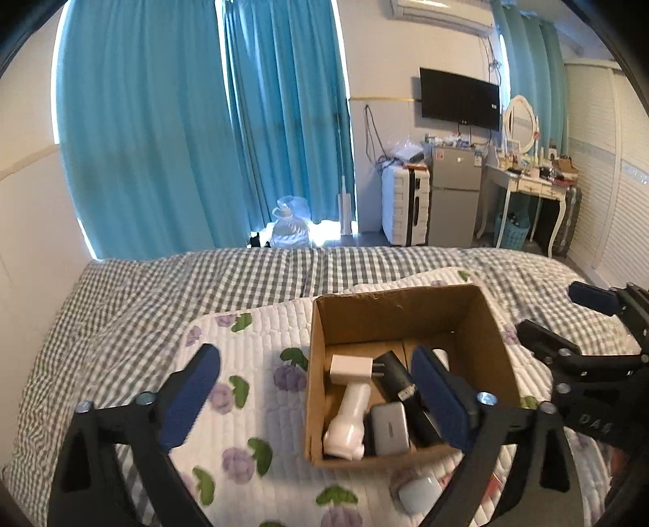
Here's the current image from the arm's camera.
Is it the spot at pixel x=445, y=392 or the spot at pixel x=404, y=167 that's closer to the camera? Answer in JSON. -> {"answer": "spot at pixel x=445, y=392"}
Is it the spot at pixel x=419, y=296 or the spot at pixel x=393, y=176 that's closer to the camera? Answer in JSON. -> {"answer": "spot at pixel x=419, y=296"}
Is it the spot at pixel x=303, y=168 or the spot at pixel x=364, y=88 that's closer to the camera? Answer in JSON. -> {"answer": "spot at pixel x=364, y=88"}
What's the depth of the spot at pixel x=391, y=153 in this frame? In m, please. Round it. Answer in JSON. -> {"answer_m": 1.8}
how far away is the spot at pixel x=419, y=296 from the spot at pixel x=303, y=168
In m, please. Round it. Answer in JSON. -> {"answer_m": 2.0}
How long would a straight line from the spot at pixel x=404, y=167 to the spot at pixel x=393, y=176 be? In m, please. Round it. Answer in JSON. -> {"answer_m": 0.1}
